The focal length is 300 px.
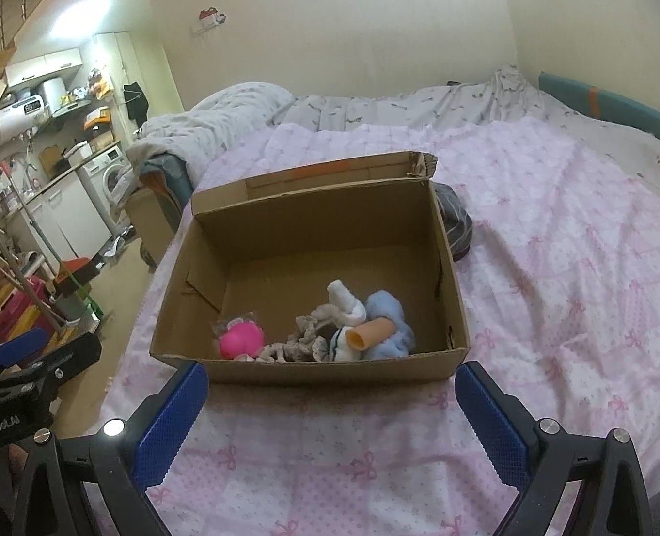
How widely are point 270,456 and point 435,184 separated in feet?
1.600

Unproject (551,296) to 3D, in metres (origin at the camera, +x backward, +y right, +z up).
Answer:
(-0.281, 0.262, -0.031)

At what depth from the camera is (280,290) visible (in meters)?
0.378

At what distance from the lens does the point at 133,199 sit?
2.809 feet

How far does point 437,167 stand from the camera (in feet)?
2.015

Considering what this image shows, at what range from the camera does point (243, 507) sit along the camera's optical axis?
189 millimetres

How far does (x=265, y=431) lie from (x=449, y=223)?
32.3 centimetres

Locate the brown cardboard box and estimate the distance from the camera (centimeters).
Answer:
(312, 375), 24.0 centimeters

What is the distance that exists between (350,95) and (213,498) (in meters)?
1.795

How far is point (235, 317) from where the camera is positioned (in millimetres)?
369

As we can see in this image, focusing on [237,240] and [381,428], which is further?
[237,240]

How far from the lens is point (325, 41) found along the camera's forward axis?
1322 millimetres

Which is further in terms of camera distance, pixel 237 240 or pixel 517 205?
pixel 517 205

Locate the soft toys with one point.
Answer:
(337, 326)

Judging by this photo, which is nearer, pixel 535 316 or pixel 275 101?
pixel 535 316

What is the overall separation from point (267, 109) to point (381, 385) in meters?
1.174

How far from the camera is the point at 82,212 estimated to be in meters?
1.978

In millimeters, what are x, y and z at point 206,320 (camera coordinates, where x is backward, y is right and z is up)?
(-348, -155, -64)

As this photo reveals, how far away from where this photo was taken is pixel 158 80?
270.8 cm
